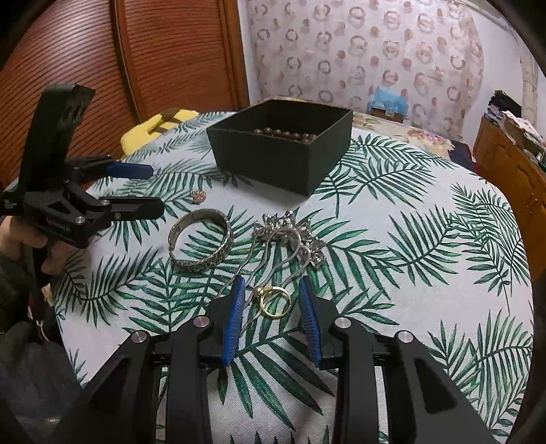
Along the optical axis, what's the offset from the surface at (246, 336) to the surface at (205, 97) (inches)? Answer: 34.9 inches.
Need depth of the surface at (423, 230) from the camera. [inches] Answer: 6.2 inches.
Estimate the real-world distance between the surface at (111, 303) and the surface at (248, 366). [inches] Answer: 5.1 inches.
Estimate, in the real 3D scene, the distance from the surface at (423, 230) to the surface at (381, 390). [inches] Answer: 5.5 inches.
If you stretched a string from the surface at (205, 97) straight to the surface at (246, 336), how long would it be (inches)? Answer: 50.3 inches.
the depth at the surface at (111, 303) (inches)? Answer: 5.3 inches.
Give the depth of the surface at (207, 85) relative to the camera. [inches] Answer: 38.6 inches.
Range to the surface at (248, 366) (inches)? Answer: 4.2 inches.
